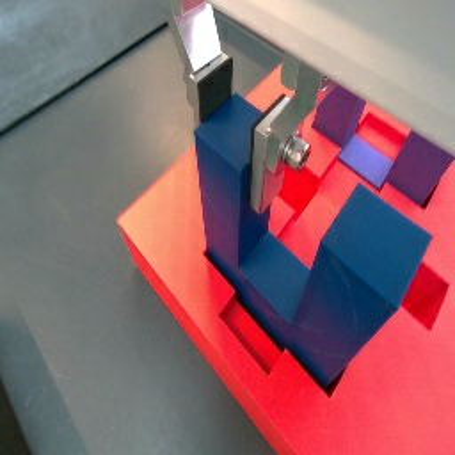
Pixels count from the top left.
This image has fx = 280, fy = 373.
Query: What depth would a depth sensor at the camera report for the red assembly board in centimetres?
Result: 15.6 cm.
